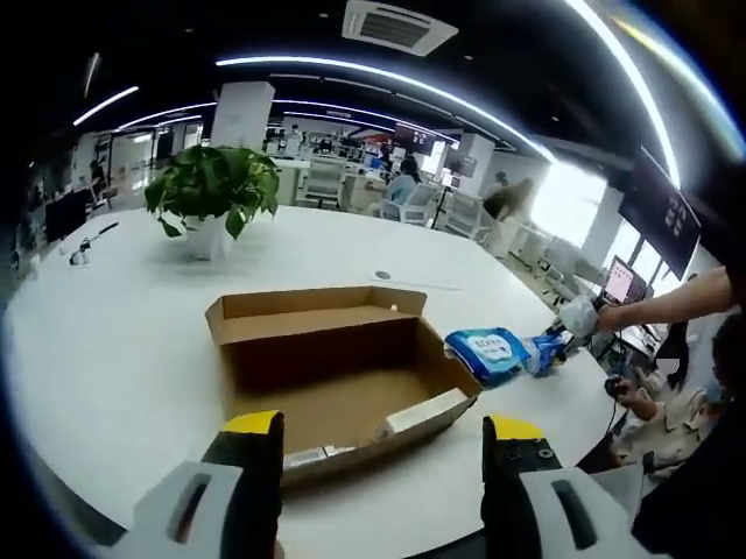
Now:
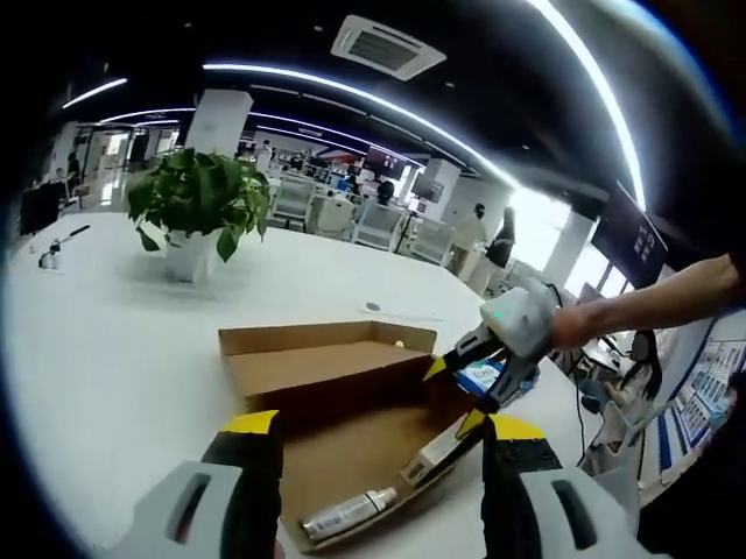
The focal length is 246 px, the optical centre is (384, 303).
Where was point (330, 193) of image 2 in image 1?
[361, 172]
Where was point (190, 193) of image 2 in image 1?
[199, 183]
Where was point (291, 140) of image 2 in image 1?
[322, 123]
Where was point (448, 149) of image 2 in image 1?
[479, 123]
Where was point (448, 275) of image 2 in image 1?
[474, 247]
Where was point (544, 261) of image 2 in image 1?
[583, 237]
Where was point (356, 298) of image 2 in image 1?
[367, 267]
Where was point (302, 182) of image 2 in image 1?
[333, 162]
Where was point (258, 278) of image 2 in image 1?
[272, 253]
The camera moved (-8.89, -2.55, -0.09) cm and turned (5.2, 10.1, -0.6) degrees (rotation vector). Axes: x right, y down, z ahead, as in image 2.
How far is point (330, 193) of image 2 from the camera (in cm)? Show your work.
Same point in image 1: (361, 172)
Lens distortion: too large to triangulate
Estimated depth ≈ 301.0 cm
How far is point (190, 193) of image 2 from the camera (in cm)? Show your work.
Same point in image 1: (199, 183)
Lens distortion: too large to triangulate
Estimated depth ≈ 30.1 cm
